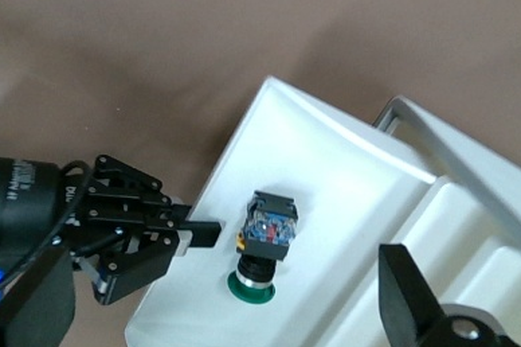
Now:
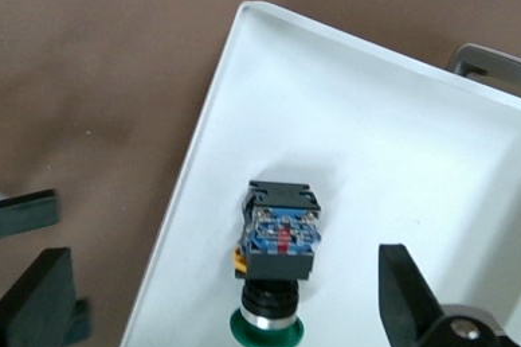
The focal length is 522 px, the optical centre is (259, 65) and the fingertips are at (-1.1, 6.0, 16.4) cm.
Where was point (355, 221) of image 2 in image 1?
[315, 225]
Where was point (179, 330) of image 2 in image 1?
[192, 279]
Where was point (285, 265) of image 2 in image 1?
[269, 250]
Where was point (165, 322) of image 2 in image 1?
[183, 271]
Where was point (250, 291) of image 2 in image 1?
[244, 261]
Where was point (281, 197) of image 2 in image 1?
[274, 206]
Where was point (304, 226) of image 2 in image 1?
[285, 227]
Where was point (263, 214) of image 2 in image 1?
[261, 215]
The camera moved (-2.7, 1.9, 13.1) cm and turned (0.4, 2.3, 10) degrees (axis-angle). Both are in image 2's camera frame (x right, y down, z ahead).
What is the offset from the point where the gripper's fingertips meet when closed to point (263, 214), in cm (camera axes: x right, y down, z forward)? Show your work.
Match in image 1: (261, 215)
Lens distortion: small
Corrected for the turn = (261, 215) rotated by (-0.4, -2.3, -10) degrees = (267, 218)
Disparity in x = 267 − 263 = 4 px, too small to triangulate
Depth by eye ≈ 24.6 cm
Right of the camera = (x − centre x) × depth ÷ focal length = (263 − 259) × 24.6 ÷ 522 = 0.2 cm
Down from the camera = (y − centre y) × depth ÷ focal length = (214 − 65) × 24.6 ÷ 522 = 7.0 cm
From the fingertips = (right, down, depth) − fingertips = (0.2, 7.0, 24.6) − (-1.1, 6.0, 16.4) = (1.3, 1.0, 8.2) cm
Would closing now pinch that exact spot? no
